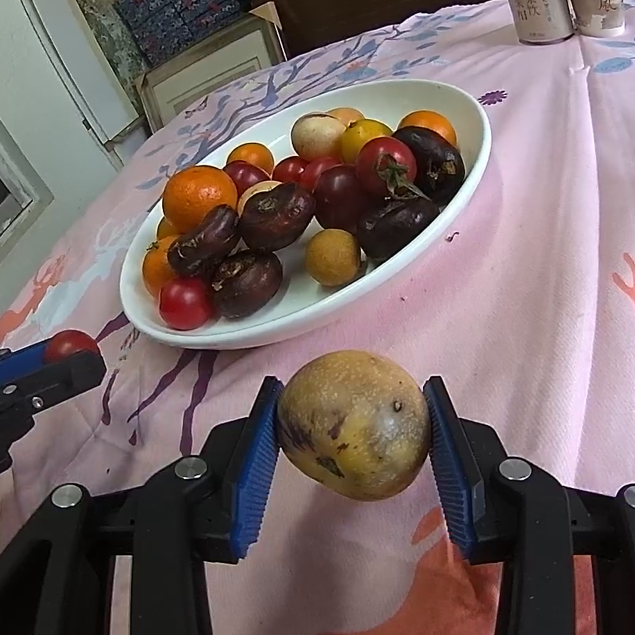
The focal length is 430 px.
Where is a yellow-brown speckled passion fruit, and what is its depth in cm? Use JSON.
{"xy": [353, 416], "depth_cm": 9.7}
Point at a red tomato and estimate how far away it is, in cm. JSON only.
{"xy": [184, 297], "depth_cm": 21.0}
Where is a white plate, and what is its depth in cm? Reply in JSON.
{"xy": [388, 94], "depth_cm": 31.2}
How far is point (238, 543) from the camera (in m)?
0.064
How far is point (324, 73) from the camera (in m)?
0.536
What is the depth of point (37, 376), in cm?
14.3
